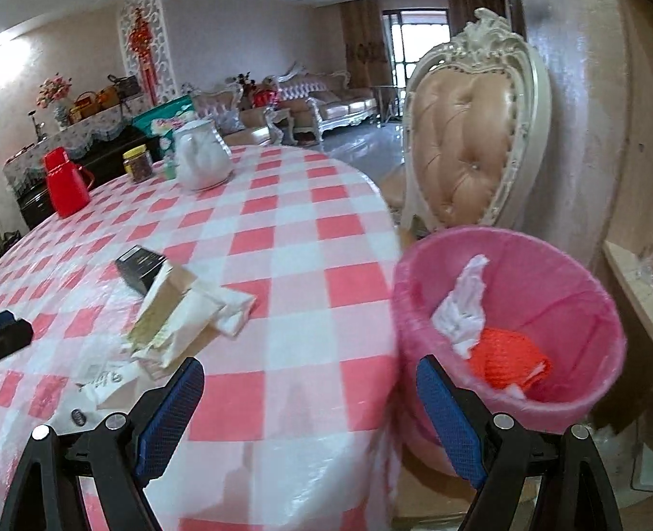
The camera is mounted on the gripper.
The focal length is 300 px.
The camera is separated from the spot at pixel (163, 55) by 177 cm.
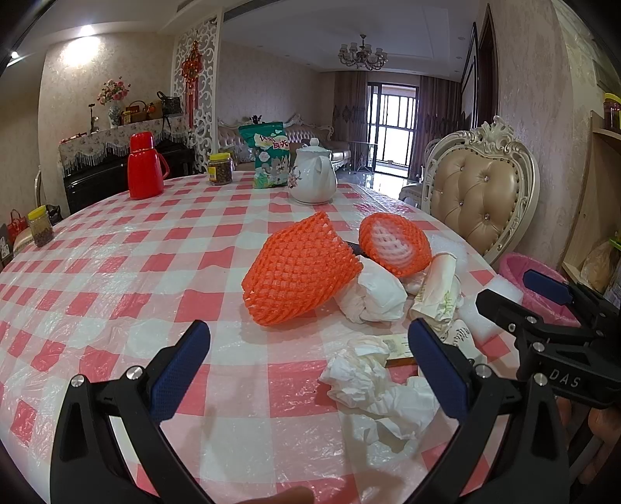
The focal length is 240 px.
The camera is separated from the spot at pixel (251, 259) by 37 cm.
